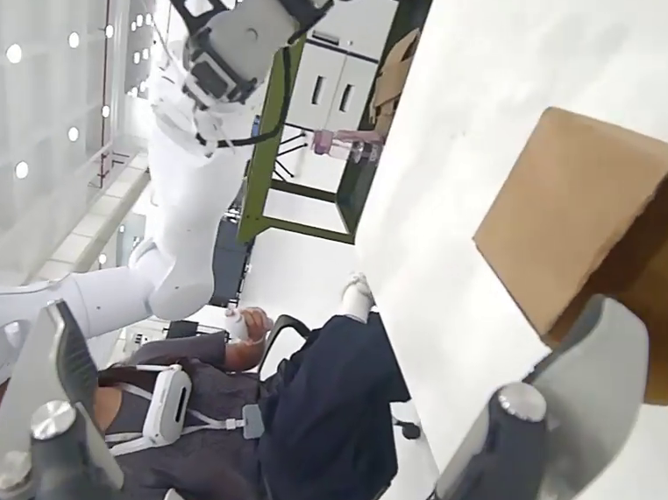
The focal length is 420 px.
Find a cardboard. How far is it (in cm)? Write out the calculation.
Pixel: (399, 59)
Edge pixels: (375, 127), (405, 36)
Span in pixels = √((405 - 375)² + (127 - 36)²) = 96 px
True span ≈ 22.2 cm
Distance from the camera = focal length · true span / span in pixels = 420 · 22.2 / 96 = 97.1 cm
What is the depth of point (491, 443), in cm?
7.0
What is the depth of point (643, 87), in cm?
22.9
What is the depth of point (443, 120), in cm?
47.5
